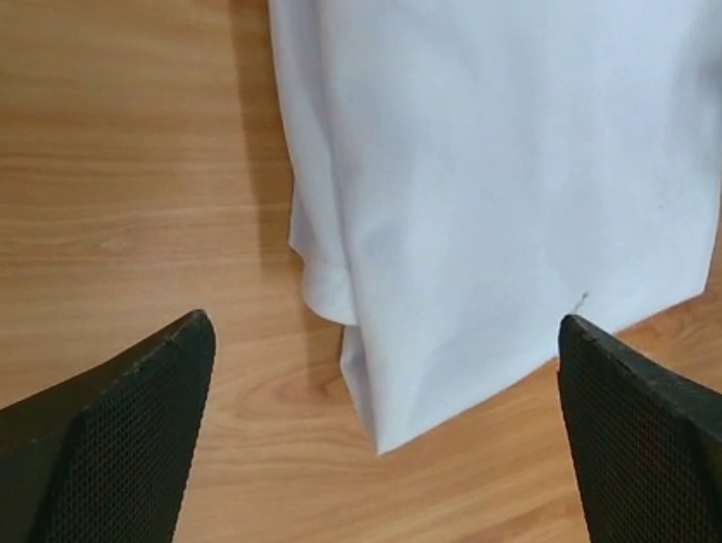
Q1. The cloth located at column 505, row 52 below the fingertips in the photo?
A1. No

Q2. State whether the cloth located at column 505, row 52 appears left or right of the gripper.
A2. Right

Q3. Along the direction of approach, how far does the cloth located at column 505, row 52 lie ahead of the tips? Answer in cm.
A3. Roughly 14.2cm

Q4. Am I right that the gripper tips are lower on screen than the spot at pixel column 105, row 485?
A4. No

